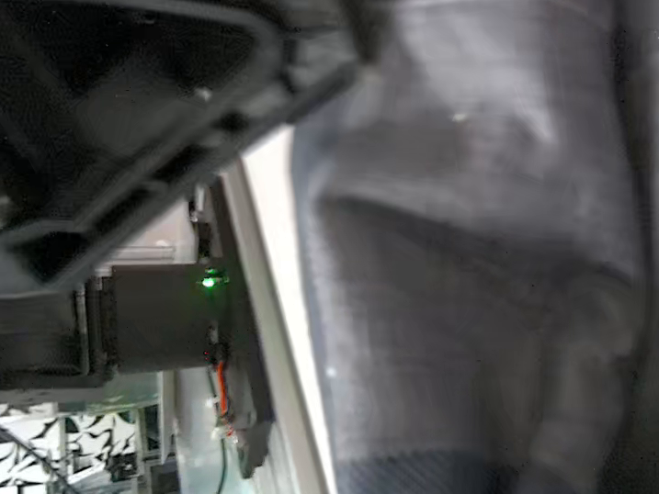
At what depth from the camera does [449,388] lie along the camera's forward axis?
3.04 inches

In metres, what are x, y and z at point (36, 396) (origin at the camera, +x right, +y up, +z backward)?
(-0.146, -0.078, -0.395)

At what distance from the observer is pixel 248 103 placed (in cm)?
10.7

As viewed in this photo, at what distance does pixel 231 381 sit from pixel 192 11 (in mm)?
315

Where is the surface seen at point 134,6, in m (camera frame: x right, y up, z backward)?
(-0.025, 0.031, -0.106)

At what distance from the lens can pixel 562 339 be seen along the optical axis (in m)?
0.080

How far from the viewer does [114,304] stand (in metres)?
0.399

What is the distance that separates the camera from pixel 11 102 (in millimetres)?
112

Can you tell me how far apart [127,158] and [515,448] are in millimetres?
74

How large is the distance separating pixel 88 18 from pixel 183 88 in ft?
0.048

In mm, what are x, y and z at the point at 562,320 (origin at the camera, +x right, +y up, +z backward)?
(32, -9, -80)

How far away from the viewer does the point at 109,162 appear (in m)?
0.114

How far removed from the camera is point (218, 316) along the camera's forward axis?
40.7 centimetres

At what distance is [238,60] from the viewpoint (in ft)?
0.334

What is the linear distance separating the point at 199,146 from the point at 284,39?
0.025 m

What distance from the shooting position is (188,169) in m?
0.117
